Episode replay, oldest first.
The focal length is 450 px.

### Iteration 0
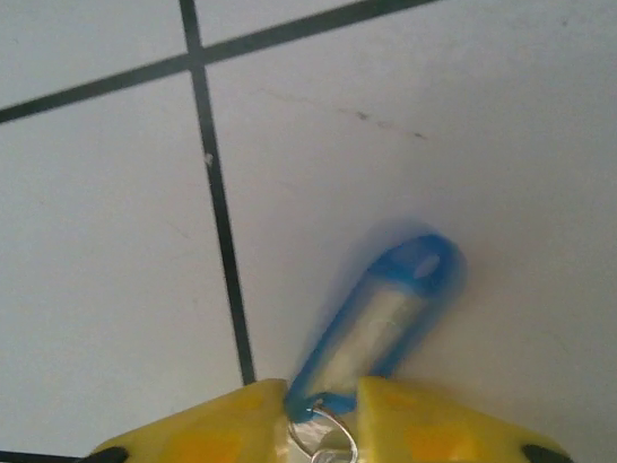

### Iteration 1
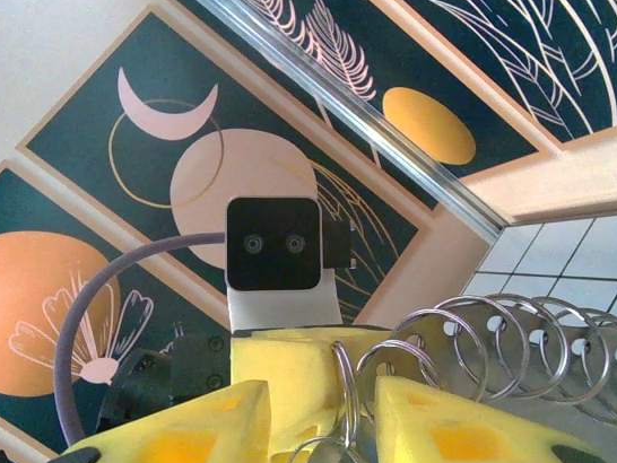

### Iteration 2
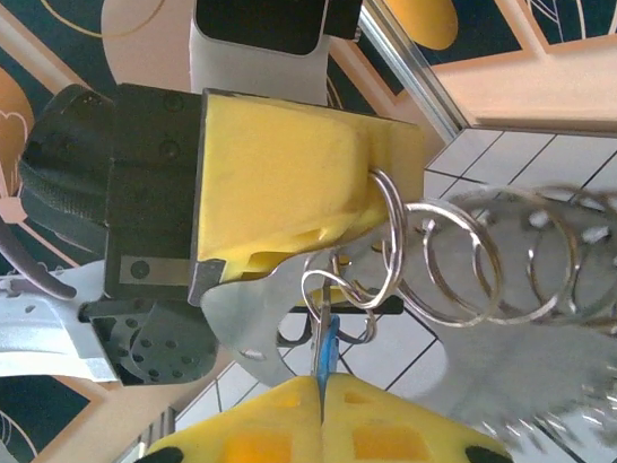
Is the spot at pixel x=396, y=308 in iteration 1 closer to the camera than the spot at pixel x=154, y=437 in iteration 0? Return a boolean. false
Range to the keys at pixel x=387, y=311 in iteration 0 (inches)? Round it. about 4 in
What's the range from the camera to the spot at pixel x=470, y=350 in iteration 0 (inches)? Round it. about 3 in
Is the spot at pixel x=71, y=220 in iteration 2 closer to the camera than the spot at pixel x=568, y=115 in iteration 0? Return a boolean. false
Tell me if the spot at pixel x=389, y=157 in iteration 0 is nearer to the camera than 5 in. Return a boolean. true
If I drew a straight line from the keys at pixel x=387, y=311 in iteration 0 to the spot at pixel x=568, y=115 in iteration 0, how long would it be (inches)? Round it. about 2 in
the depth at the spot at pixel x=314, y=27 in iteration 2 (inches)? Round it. about 6 in
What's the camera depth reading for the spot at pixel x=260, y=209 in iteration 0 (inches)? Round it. about 4 in
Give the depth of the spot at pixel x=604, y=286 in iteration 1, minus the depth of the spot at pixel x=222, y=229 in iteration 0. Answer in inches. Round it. 16 in
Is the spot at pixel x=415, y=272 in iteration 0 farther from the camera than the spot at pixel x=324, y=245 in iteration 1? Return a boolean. false
